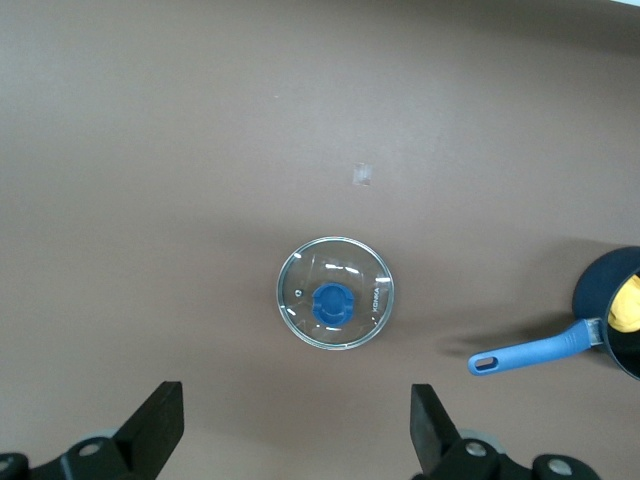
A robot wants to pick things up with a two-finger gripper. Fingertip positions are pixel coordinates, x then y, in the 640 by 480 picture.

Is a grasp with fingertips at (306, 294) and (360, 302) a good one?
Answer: Yes

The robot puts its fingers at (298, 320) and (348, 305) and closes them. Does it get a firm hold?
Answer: No

